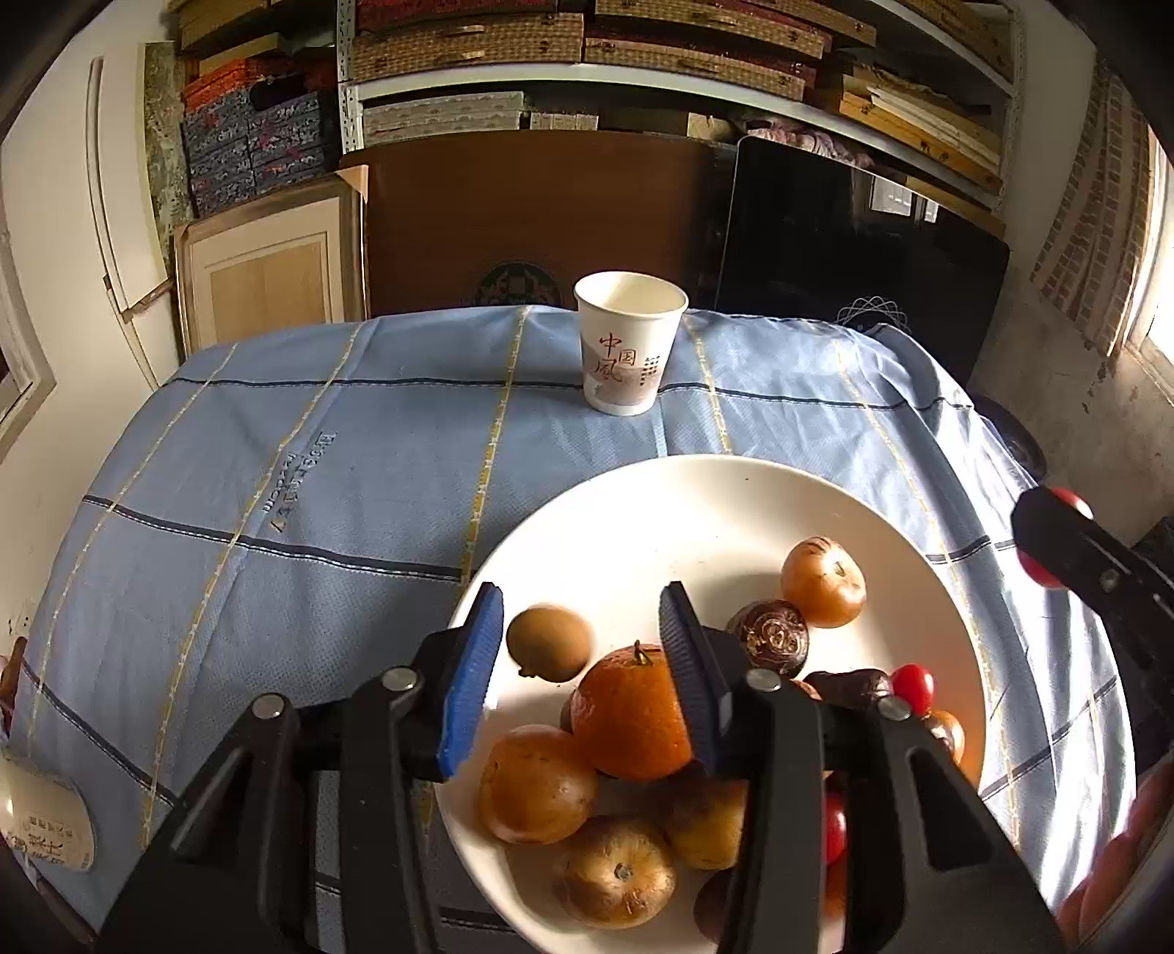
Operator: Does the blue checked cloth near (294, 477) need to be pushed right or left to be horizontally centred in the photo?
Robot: right
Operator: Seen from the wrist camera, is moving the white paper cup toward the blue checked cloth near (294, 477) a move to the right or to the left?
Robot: left
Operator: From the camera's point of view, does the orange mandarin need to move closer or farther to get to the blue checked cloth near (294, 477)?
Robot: farther
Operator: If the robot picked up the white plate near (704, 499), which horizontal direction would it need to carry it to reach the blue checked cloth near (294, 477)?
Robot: left
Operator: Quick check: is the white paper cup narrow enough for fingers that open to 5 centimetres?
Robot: no
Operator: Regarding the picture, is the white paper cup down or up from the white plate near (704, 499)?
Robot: up
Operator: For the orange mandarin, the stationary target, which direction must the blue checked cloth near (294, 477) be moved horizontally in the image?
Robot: right
